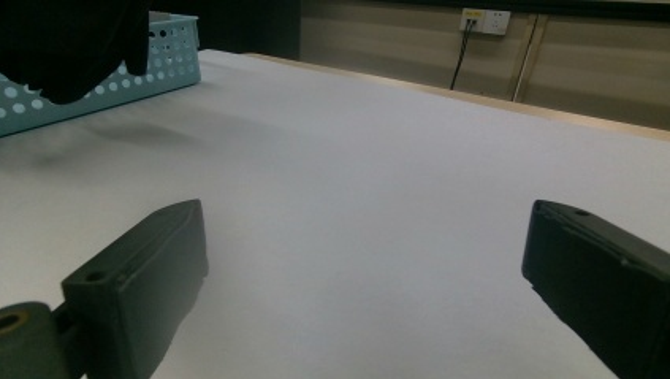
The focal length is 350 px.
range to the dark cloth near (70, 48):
0.235 meters
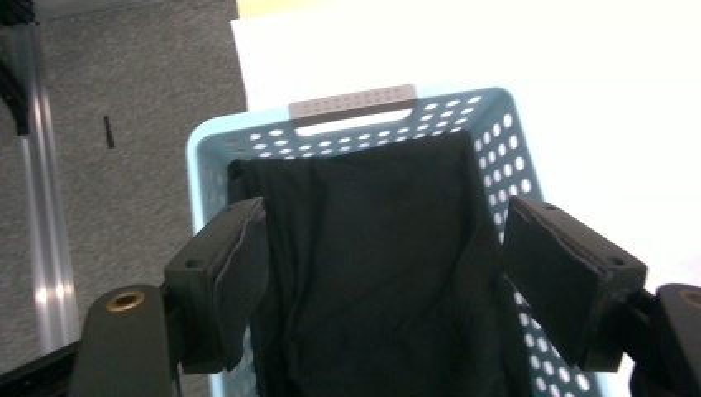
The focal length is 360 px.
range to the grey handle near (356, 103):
0.221 meters
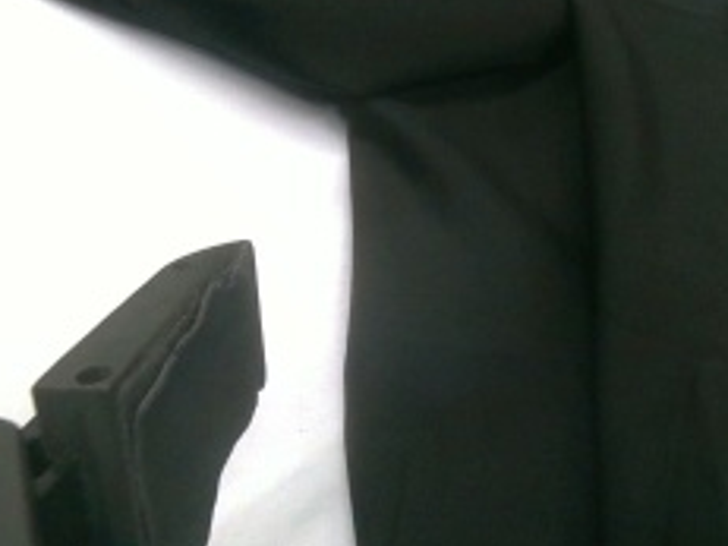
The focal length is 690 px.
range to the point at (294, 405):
0.159 meters
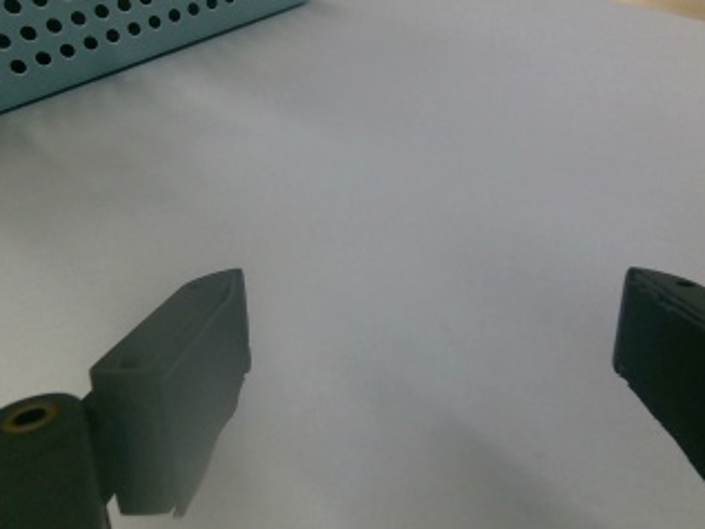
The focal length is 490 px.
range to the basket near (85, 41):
0.328 meters
